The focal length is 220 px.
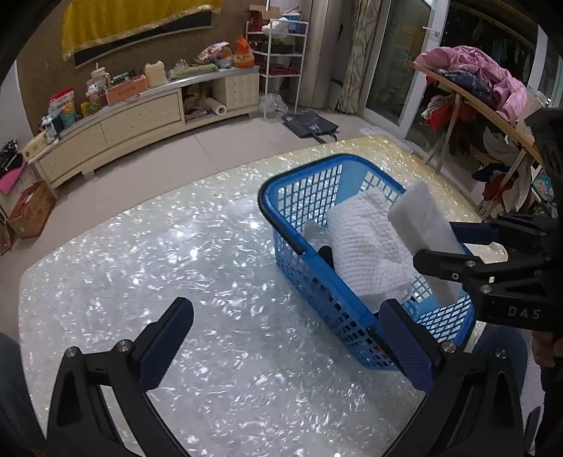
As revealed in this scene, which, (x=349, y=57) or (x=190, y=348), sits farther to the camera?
(x=349, y=57)

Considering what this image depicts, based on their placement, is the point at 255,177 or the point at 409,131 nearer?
the point at 255,177

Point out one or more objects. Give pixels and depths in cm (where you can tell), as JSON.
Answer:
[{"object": "cardboard box", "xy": [30, 209]}, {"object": "shimmering pearl-patterned table", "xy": [156, 267], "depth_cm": 30.4}, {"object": "white quilted cloth", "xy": [364, 245], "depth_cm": 21.5}, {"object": "black bag", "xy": [310, 125], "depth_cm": 149.2}, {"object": "blue mesh basket", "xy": [310, 195]}, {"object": "low cream cabinet", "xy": [138, 120], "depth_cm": 106.9}]

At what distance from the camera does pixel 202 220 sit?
369 mm

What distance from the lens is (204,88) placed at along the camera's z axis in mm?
1418

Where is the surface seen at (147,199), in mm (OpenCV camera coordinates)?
(-700, -157, 989)

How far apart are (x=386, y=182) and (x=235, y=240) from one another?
0.801ft

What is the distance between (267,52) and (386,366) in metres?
1.725

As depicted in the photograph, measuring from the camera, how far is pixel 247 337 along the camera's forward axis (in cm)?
25.6

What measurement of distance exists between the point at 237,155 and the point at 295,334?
1174 mm

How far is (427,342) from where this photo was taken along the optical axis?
0.207 ft

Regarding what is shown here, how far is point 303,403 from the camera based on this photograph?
205 mm

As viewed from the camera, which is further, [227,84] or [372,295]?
[227,84]

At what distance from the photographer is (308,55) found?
1.375m

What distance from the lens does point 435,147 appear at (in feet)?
2.537

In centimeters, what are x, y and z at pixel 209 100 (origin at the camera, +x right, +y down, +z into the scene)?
(-56.3, -100.8, 145.2)

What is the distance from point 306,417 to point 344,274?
0.187 m

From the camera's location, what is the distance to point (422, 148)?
1.622 m
